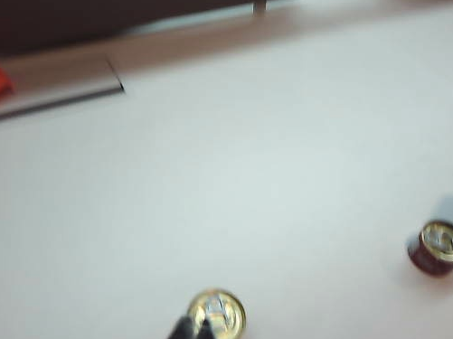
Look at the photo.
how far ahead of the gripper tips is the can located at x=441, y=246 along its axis Close to 0.286 m.
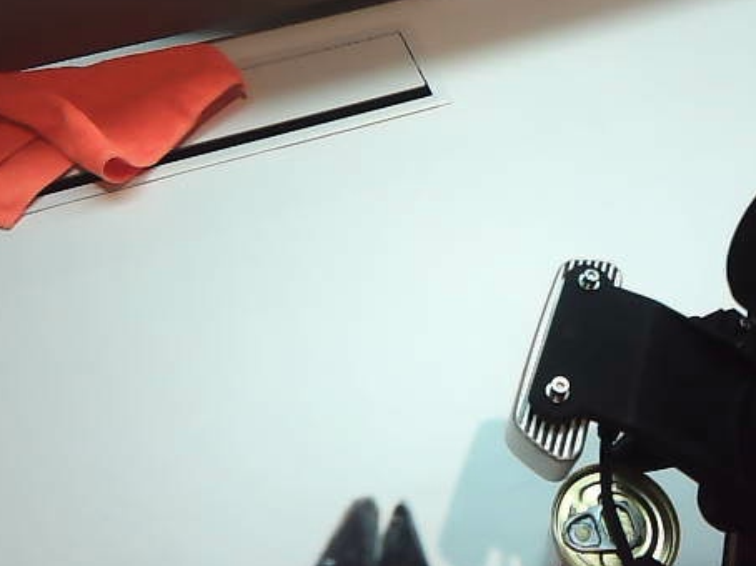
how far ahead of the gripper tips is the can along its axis Close to 0.148 m.
